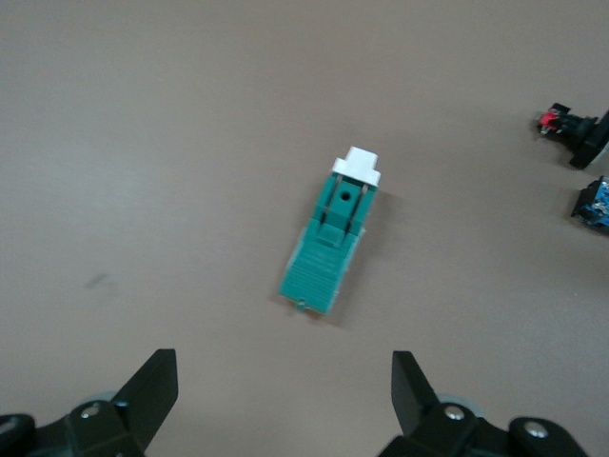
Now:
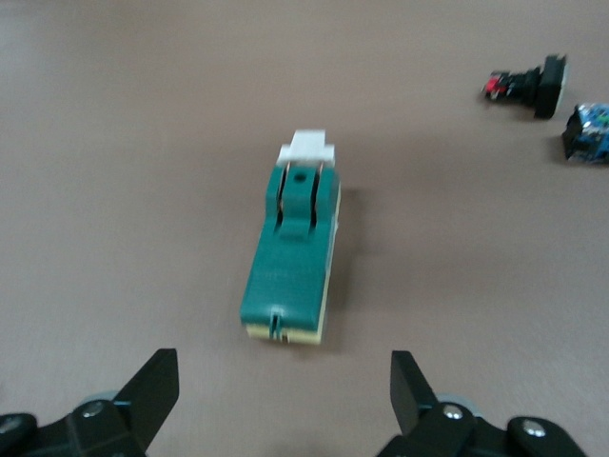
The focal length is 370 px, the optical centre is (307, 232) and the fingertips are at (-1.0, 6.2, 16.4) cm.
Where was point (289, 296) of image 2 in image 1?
[313, 288]
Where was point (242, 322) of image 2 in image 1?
[276, 293]
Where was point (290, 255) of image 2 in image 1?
[321, 257]
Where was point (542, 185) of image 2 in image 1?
[538, 235]
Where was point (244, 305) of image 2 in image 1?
[279, 286]
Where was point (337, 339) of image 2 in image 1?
[340, 315]
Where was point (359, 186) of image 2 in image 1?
[392, 191]
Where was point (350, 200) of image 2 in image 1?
[381, 202]
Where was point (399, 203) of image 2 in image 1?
[419, 217]
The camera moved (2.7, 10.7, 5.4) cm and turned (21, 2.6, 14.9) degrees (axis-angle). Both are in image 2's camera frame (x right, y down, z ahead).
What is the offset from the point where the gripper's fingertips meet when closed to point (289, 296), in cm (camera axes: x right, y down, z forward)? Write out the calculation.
Match in image 1: (313, 288)
Lens distortion: small
Corrected for the turn = (313, 288) rotated by (-21, -2.6, -14.9) degrees = (331, 439)
Disparity in y = 439 - 296 = 143 px
Pixels from centre = 439 - 232 = 207 px
Depth = (focal length * move down - pixels from centre * move ahead) / disparity = (370 * 10.7 - 207 * 5.4) / 143 = (3959 - 1117.8) / 143 = 2841.2 / 143 = 19.9 cm
Right of the camera = (x - centre x) * depth / focal length = (289 - 307) * 19.9 / 370 = -1.0 cm
Down from the camera = (y - centre y) * depth / focal length = (296 - 232) * 19.9 / 370 = 3.4 cm
Offset = (right, down, depth) - fingertips = (-1.0, 3.4, 19.9) - (-1.0, 6.2, 16.4) = (0.0, -2.8, 3.5) cm
Between the fingers? no
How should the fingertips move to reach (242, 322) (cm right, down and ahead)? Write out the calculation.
Match in image 1: (276, 293)
Lens distortion: small
Corrected for the turn = (276, 293) rotated by (-21, -2.6, -14.9) degrees = (292, 457)
Disparity in y = 457 - 322 = 135 px
Pixels from centre = 457 - 232 = 225 px
Depth = (focal length * move down - pixels from centre * move ahead) / disparity = (370 * 10.7 - 225 * 5.4) / 135 = (3959 - 1215) / 135 = 2744 / 135 = 20.3 cm
Right of the camera = (x - centre x) * depth / focal length = (242 - 307) * 20.3 / 370 = -3.6 cm
Down from the camera = (y - centre y) * depth / focal length = (322 - 232) * 20.3 / 370 = 4.9 cm
Offset = (right, down, depth) - fingertips = (-3.6, 4.9, 20.3) - (-1.0, 6.2, 16.4) = (-2.6, -1.3, 3.9) cm
Between the fingers? no
